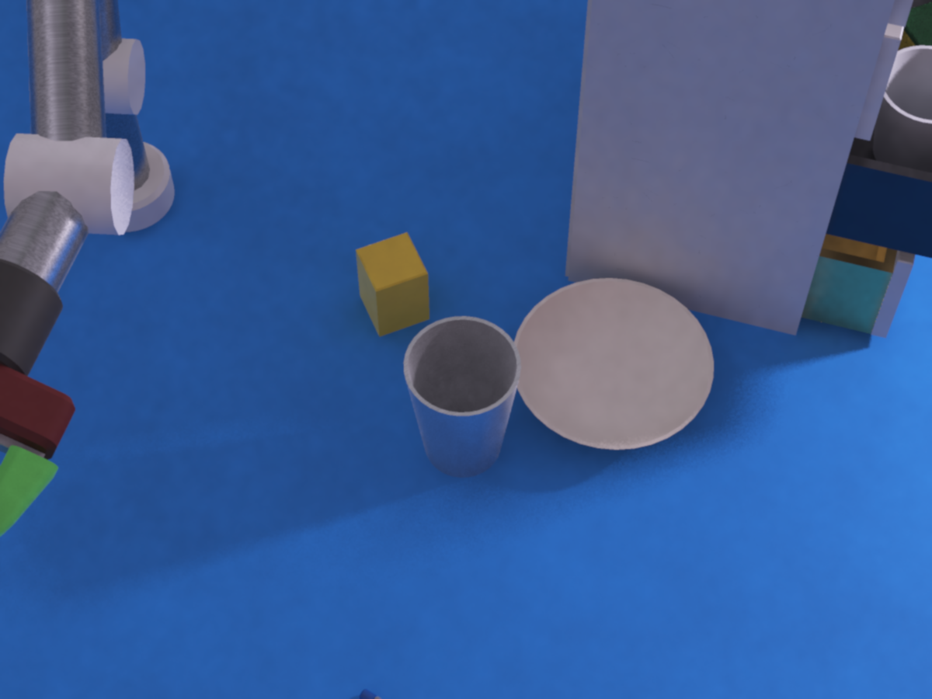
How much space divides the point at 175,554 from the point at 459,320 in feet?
0.896

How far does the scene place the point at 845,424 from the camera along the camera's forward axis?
4.390 feet

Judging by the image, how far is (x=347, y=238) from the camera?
1434 millimetres

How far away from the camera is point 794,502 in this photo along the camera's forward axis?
4.271 feet

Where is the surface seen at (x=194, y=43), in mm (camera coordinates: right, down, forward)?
(-243, -275, 1549)

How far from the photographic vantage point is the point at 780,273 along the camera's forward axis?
132.1cm

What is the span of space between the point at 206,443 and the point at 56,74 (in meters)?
0.387

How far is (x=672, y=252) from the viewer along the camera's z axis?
4.389 feet

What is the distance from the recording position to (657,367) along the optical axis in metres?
1.361

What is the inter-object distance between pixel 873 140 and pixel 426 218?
1.210 feet

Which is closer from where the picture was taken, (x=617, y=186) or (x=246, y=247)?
(x=617, y=186)

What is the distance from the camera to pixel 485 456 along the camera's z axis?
128.9 centimetres

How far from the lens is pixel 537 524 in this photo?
129.2cm

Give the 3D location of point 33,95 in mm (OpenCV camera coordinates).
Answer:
(-258, -152, 1031)

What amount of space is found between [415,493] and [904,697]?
0.383 m

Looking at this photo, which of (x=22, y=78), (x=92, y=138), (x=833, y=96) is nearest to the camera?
(x=92, y=138)

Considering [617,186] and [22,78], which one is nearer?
[617,186]

